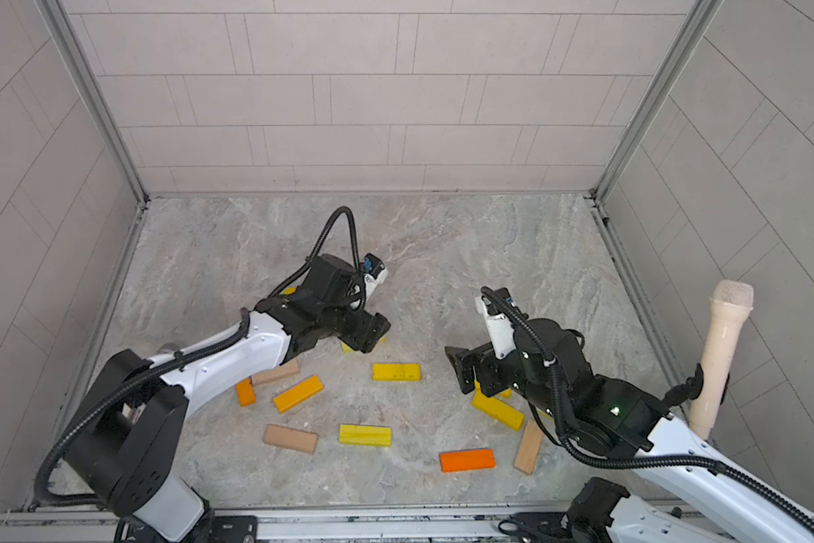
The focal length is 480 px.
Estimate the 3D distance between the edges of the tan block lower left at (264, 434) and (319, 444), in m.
0.098
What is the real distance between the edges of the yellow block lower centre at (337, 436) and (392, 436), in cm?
9.6
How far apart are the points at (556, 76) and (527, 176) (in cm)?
28.3
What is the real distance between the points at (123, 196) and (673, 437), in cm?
115.4
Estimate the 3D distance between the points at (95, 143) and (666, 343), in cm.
129.4
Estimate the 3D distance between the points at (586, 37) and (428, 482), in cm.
88.2
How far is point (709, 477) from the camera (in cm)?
46.9
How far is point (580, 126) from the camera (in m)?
1.121
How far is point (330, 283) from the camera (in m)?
0.684
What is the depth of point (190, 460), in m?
0.824
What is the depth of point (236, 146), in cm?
115.5
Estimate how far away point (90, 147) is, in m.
1.093
